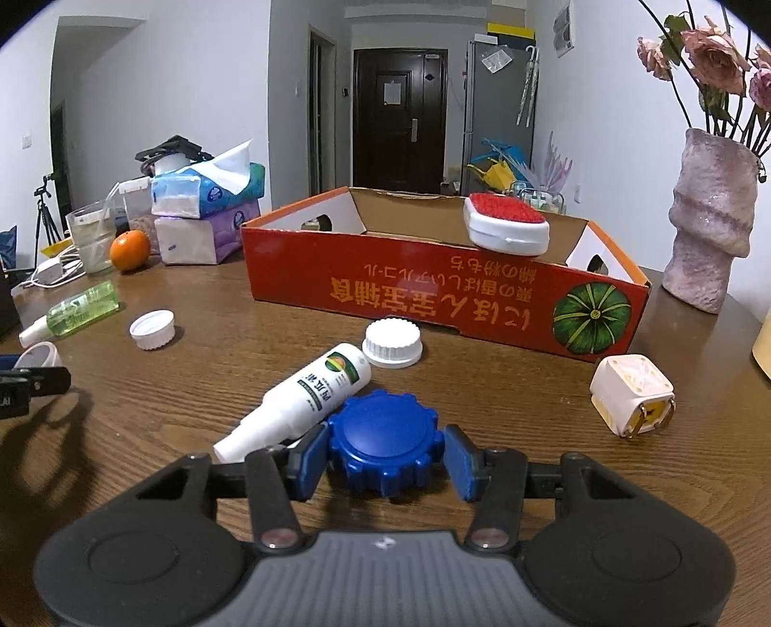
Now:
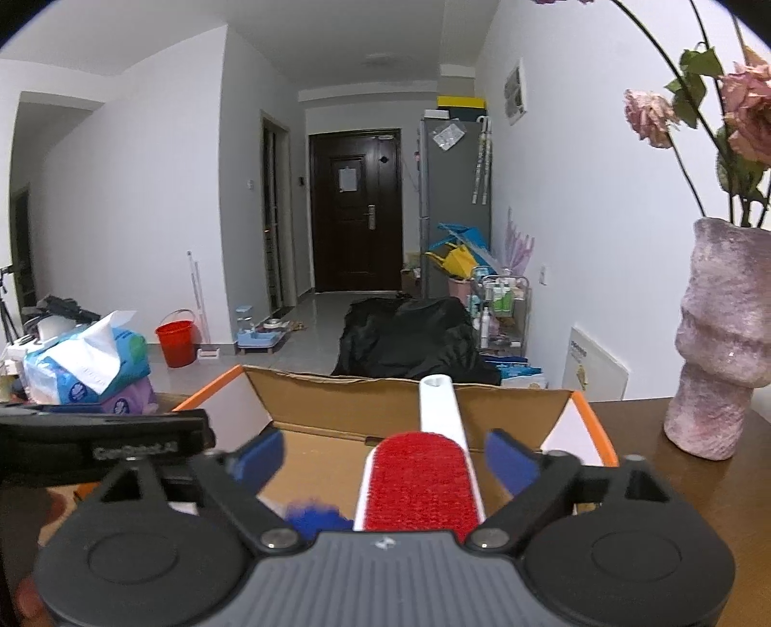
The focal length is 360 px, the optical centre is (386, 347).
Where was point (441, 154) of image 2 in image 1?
[488, 76]
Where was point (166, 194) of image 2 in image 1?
[213, 100]
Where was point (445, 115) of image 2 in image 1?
[494, 40]
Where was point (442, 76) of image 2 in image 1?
[492, 5]
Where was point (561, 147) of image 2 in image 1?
[603, 82]
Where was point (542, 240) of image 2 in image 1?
[580, 163]
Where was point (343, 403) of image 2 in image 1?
[426, 215]
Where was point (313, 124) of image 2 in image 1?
[359, 39]
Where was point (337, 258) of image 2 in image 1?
[377, 167]
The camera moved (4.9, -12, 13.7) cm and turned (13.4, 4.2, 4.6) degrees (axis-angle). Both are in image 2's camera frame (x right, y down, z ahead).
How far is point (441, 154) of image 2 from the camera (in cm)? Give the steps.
In image 1: (488, 76)
Lens distortion: too large to triangulate
Estimated depth ≈ 246.2 cm
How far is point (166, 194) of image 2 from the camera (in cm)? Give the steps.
In image 1: (213, 100)
Lens distortion: too large to triangulate
Estimated depth ≈ 217.5 cm
